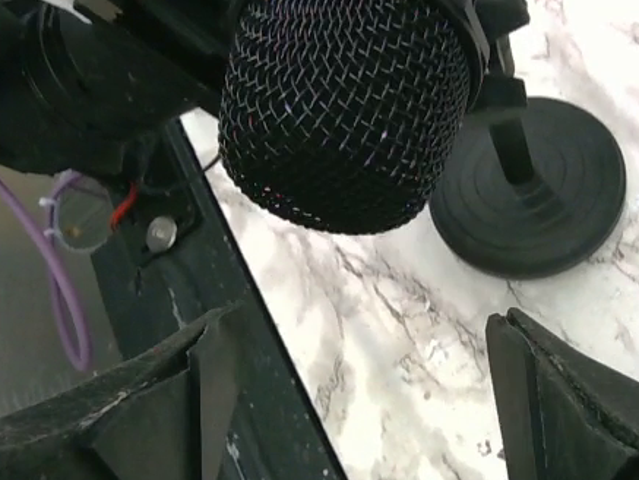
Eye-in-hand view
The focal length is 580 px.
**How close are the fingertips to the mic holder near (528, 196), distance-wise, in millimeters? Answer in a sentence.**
The mic holder near (528, 196) sits 197 mm from the gripper's fingertips.

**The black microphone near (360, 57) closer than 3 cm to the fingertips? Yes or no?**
No.

